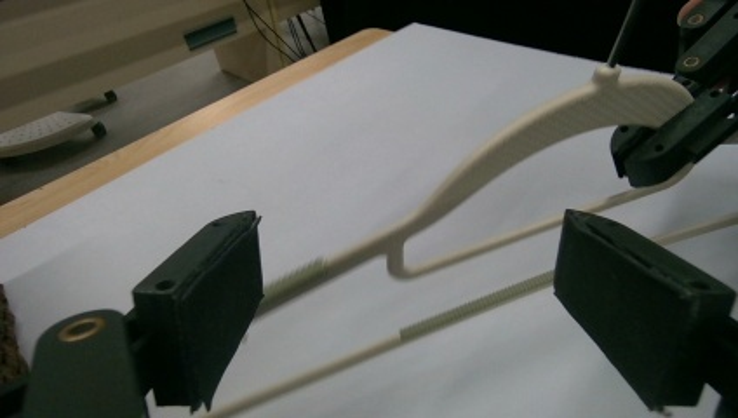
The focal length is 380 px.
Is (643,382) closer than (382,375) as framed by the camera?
Yes

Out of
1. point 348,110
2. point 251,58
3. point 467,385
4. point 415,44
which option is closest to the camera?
point 467,385

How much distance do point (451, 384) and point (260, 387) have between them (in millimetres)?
112

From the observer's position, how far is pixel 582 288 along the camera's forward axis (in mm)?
83

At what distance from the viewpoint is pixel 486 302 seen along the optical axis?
0.240m

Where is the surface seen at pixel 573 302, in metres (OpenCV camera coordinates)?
(0.047, 0.021, 0.085)

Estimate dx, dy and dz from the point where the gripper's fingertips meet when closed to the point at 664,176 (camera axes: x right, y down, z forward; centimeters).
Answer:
(10.6, -1.9, 3.5)

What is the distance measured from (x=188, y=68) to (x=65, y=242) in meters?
2.062

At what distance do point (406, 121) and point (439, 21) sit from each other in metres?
0.953

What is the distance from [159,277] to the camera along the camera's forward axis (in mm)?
67

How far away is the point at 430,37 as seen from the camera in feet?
1.933

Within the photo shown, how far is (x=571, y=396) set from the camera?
0.674 ft

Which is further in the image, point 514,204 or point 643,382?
point 514,204

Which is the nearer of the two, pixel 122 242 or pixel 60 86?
pixel 122 242

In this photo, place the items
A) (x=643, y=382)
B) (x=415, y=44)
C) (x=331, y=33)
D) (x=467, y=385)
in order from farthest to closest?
1. (x=331, y=33)
2. (x=415, y=44)
3. (x=467, y=385)
4. (x=643, y=382)

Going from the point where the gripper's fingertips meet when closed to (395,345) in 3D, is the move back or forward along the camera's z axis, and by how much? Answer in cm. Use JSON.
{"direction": "forward", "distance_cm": 11.2}

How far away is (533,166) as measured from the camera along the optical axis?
34.7cm

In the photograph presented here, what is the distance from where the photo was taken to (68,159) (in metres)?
1.511

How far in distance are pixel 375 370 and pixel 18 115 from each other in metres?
1.412

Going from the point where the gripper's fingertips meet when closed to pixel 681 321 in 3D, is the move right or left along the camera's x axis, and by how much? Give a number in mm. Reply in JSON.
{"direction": "right", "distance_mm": 40}

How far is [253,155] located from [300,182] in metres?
0.074

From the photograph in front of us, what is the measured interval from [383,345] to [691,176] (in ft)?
0.988

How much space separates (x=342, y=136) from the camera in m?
0.408

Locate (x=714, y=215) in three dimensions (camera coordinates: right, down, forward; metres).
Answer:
(0.266, 0.005, 0.287)

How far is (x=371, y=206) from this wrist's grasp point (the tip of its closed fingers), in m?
0.214

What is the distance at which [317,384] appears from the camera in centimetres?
22.2

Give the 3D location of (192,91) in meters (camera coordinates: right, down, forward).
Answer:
(-0.876, -0.583, 1.872)
